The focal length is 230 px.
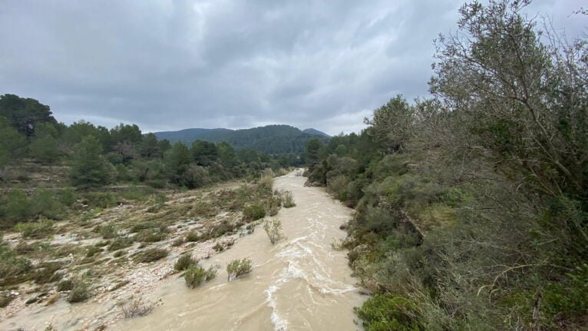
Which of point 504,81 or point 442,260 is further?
point 442,260

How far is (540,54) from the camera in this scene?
280 centimetres

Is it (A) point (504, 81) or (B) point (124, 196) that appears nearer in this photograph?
(A) point (504, 81)

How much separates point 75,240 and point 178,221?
179 inches

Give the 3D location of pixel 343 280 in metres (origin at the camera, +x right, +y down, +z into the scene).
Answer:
(1.31, 3.05, 6.10)

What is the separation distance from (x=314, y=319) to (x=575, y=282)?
381 cm

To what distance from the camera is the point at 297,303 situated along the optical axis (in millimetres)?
5133

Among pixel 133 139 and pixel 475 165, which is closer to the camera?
pixel 475 165

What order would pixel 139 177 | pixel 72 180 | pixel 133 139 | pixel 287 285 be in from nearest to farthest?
pixel 287 285 → pixel 72 180 → pixel 139 177 → pixel 133 139

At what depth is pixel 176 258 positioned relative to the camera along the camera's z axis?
325 inches

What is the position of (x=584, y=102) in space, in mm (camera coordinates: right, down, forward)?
(3283, -711, 2604)

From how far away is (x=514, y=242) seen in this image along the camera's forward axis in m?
3.11

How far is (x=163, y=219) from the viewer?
47.4 feet

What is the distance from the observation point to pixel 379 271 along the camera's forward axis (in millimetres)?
5270

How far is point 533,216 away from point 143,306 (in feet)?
23.4

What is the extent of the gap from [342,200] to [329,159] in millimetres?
12563

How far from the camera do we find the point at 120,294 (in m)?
5.81

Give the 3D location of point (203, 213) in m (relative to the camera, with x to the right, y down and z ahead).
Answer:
(-6.32, 3.34, 16.16)

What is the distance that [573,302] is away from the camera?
2.23 meters

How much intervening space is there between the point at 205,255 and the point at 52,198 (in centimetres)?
1646

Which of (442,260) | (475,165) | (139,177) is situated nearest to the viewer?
(475,165)

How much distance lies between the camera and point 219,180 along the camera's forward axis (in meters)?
42.1

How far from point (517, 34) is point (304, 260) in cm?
699
